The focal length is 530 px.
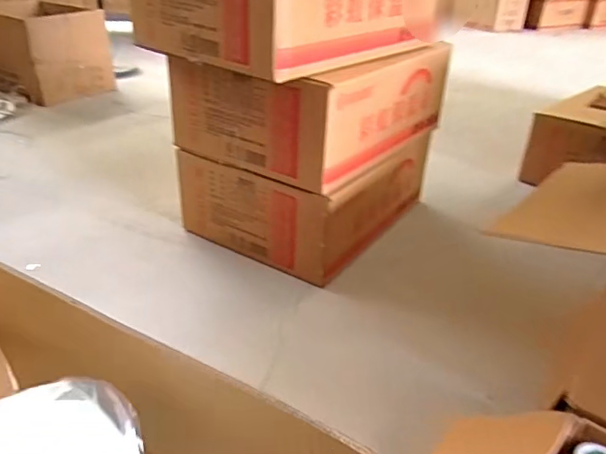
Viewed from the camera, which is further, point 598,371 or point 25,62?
point 25,62

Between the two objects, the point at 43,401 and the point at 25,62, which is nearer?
the point at 43,401

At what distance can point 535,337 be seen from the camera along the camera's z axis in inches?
43.52

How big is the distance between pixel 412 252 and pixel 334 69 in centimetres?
48.0

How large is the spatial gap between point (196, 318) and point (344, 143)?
555 millimetres

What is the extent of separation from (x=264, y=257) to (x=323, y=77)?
542 millimetres

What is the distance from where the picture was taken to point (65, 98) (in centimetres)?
253.6

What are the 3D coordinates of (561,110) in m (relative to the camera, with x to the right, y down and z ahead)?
(1.144, -0.514, 2.362)

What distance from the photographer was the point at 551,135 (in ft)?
6.573

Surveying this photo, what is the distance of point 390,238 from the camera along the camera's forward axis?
1.362 m

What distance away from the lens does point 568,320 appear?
42.32 inches

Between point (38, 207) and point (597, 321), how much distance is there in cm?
162.0

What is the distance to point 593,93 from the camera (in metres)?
2.375

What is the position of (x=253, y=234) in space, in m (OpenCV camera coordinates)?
(-0.137, 0.022, 1.458)

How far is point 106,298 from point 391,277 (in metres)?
0.694

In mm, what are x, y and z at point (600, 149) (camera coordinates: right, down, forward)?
(1085, -284, 1957)

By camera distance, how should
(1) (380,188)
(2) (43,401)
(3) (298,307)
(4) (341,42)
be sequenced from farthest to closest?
(1) (380,188) → (3) (298,307) → (4) (341,42) → (2) (43,401)

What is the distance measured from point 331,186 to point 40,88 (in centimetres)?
183.1

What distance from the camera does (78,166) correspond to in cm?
201.8

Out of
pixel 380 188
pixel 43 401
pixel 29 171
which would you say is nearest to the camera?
pixel 43 401

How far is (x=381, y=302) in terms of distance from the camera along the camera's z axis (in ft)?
4.237

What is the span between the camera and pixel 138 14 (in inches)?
51.36

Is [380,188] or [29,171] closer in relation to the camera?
[380,188]
